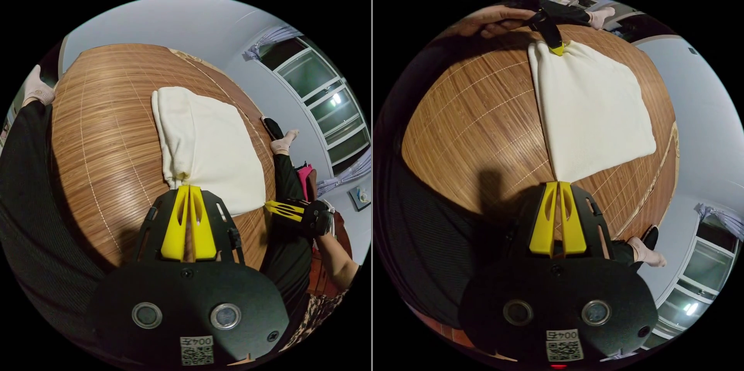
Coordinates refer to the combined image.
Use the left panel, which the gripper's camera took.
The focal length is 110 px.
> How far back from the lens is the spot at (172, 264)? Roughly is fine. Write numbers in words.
five centimetres
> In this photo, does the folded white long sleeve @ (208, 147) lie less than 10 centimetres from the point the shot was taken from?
no
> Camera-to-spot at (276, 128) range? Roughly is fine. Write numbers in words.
sixty-five centimetres
